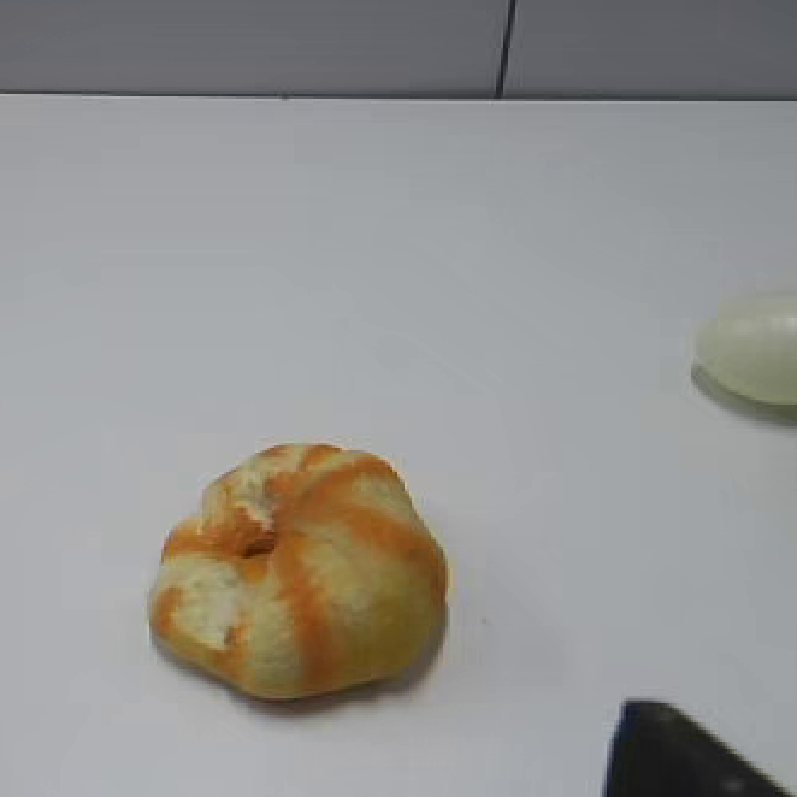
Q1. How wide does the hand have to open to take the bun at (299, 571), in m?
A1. approx. 0.103 m

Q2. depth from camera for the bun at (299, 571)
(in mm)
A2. approx. 401 mm

